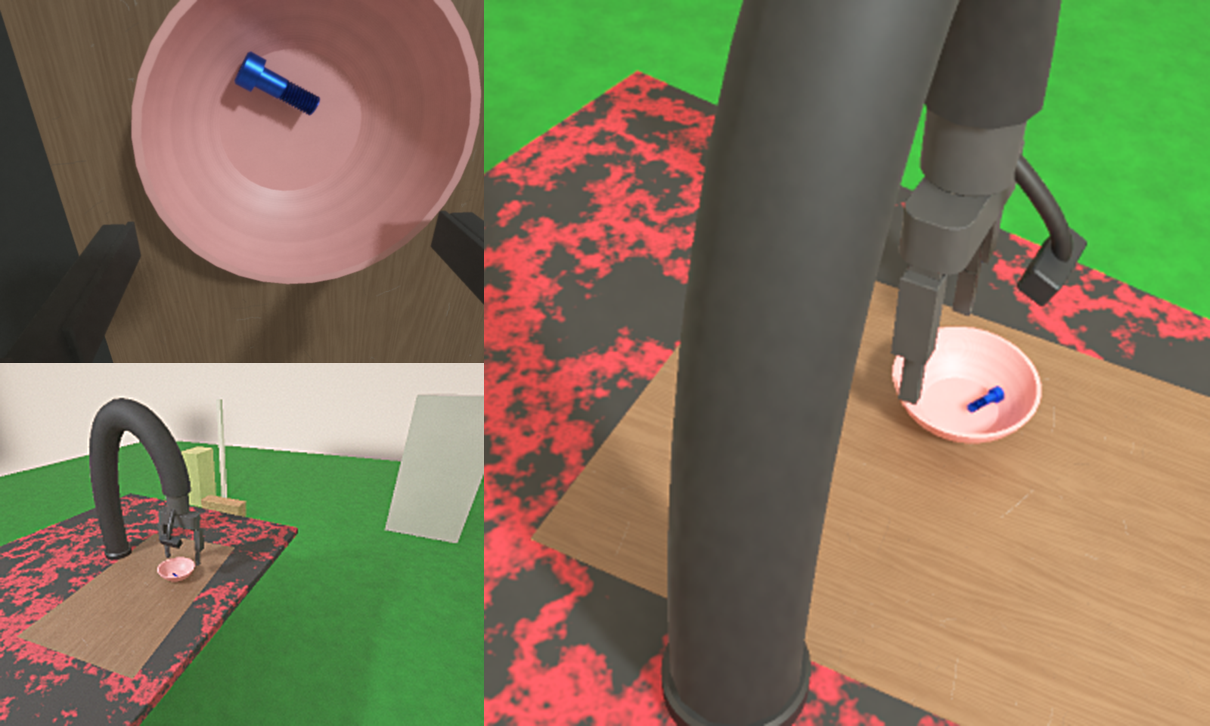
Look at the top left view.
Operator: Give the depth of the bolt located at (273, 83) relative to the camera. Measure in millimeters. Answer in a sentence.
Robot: The bolt located at (273, 83) is at a depth of 112 millimeters.
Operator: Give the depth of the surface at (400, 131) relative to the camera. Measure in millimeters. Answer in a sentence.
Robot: The surface at (400, 131) is at a depth of 123 millimeters.
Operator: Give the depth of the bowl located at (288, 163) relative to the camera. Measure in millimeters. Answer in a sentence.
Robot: The bowl located at (288, 163) is at a depth of 136 millimeters.
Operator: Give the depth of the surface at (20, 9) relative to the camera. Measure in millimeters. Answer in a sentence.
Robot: The surface at (20, 9) is at a depth of 115 millimeters.
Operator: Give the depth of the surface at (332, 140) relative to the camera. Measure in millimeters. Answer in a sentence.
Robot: The surface at (332, 140) is at a depth of 133 millimeters.
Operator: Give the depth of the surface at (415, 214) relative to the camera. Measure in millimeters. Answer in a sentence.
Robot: The surface at (415, 214) is at a depth of 117 millimeters.
